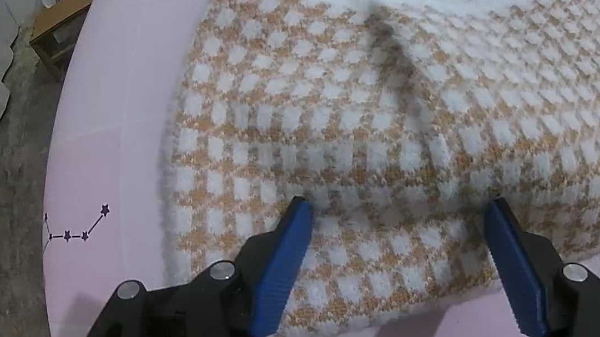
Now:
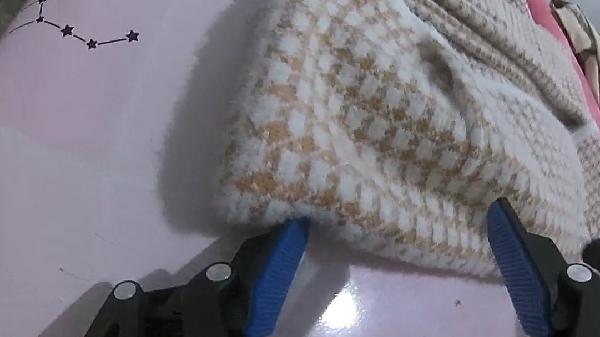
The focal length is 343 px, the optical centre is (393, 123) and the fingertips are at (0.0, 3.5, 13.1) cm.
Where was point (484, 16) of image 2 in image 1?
out of view
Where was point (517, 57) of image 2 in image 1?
out of view
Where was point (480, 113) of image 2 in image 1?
[440, 105]
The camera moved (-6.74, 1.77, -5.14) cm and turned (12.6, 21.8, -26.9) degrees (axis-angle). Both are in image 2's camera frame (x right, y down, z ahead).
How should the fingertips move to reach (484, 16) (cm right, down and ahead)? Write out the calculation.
Same point in image 1: out of view, so can't triangulate
Depth ~ 28.0 cm
Right of the camera ~ 7.9 cm
Down from the camera ~ -9.3 cm
Offset = (right, down, depth) - fingertips = (7.9, -9.3, 28.0) - (0.0, 3.5, 13.1) = (7.9, -12.8, 14.9) cm
Would the fingertips close on that exact spot? no
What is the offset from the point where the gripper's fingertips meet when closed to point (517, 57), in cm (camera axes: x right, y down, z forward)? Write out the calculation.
Same point in image 1: out of view, so can't triangulate
Depth ~ 30.5 cm
Right of the camera ~ 11.8 cm
Down from the camera ~ -6.3 cm
Offset = (right, down, depth) - fingertips = (11.8, -6.3, 30.5) - (0.0, 3.5, 13.1) = (11.8, -9.8, 17.4) cm
Would the fingertips close on that exact spot? no
